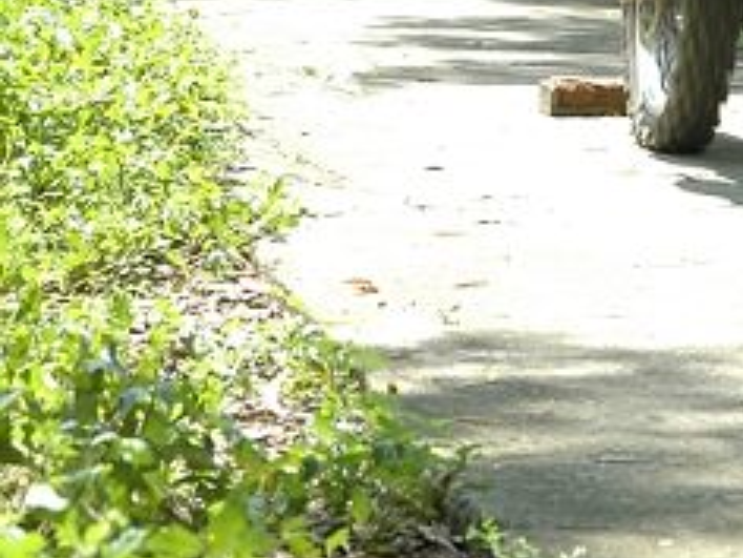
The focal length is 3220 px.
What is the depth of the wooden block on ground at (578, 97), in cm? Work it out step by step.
Endpoints: (539, 97), (627, 97)
Physical span ≈ 24.6 cm
Span in pixels = 627 - 539 = 88 px
Depth = focal length * physical span / span in pixels = 3220 * 24.6 / 88 = 900.1 cm
